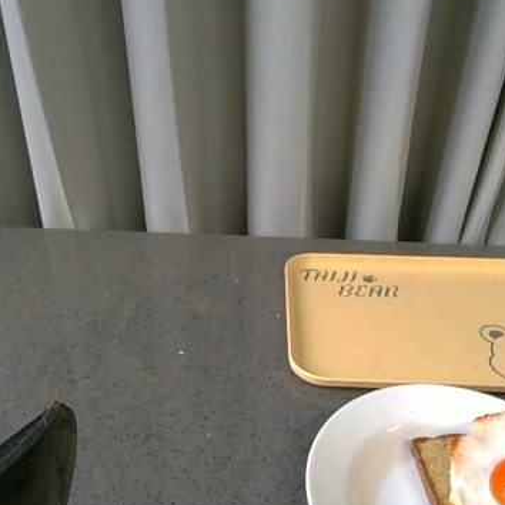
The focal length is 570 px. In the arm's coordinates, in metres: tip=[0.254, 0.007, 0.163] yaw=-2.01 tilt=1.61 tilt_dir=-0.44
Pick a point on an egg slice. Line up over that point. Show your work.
Egg slice: pixel (495, 490)
Going straight down, the gripper lands: below the image
Gap right in the image ≈ 0.139 m
Gap up in the image ≈ 0.159 m
Image right, in the arm's axes = (cos(yaw), sin(yaw)) = (cos(-2.01), sin(-2.01)) = (-0.425, -0.905)
Image up, in the arm's axes = (-sin(yaw), cos(yaw)) = (0.905, -0.425)
Move = gap right × image right + gap up × image up = 0.139 × (-0.425, -0.905) + 0.159 × (0.905, -0.425) = (0.085, -0.193) m
Target = tip + move = (0.254, 0.007) + (0.085, -0.193) = (0.339, -0.186) m
Distance to move = √(0.085² + (-0.193)²) = 0.211 m
Lined up already (within 0.02 m)? 0.211 ≥ 0.02, so no
